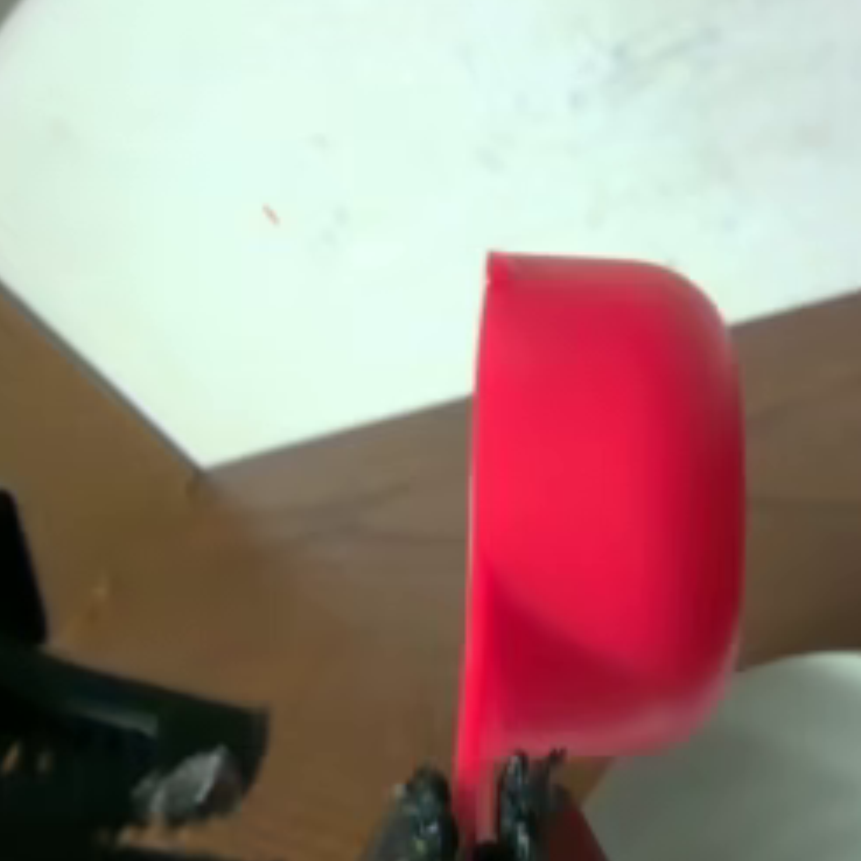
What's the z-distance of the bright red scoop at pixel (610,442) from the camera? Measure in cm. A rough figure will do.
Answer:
10 cm.
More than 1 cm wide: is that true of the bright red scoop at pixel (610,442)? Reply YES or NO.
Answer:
YES.
